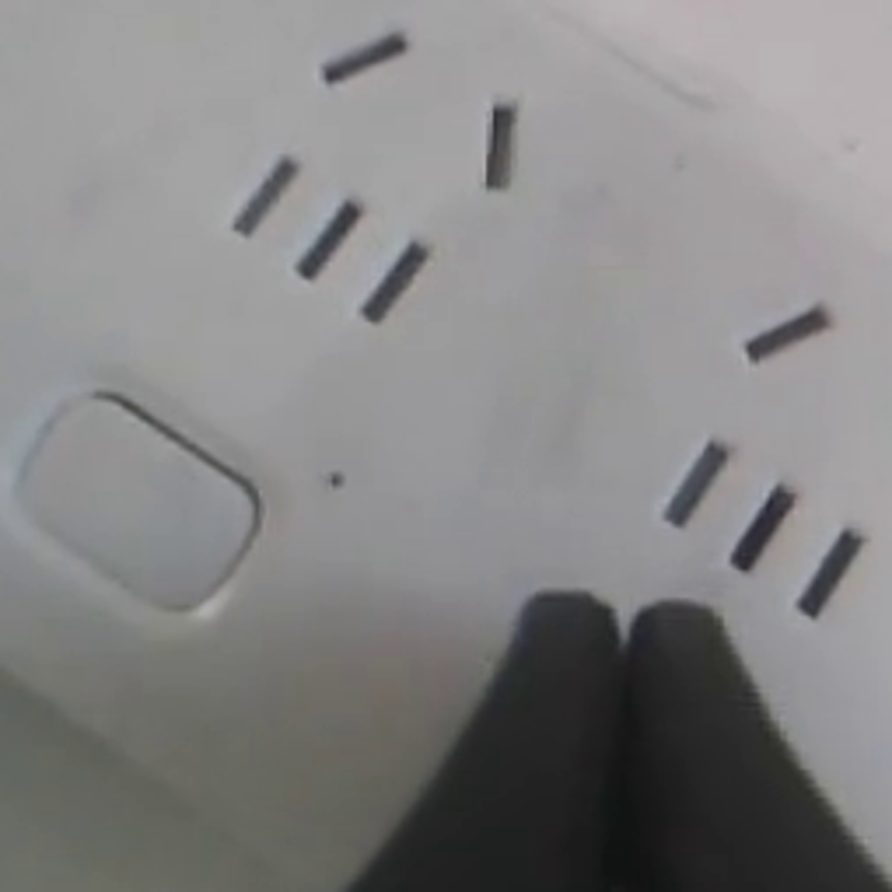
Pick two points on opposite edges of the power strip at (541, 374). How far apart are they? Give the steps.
Actual size: about 7.1 cm
Edges: (257, 848), (700, 110)
Apparent size = sqrt((700 - 257)^2 + (848 - 110)^2) = 861 px
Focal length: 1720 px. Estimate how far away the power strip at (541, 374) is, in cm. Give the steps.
Depth = focal length * actual size / apparent size = 1720 * 7.1 / 861 = 14.2 cm
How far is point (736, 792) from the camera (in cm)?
9.6
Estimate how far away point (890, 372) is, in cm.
14.6
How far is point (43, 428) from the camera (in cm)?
13.9
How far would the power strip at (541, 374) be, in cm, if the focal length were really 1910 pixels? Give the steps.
Depth = focal length * actual size / apparent size = 1910 * 7.1 / 861 = 15.8 cm
